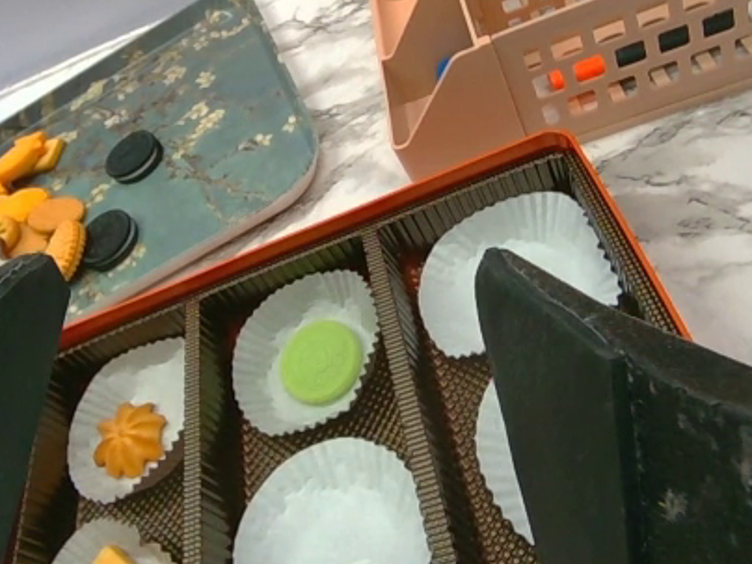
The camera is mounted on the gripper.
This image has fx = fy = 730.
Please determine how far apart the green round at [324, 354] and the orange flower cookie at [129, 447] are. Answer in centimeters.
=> I get 11.7 centimetres.
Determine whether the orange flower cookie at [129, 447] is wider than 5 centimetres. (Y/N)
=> N
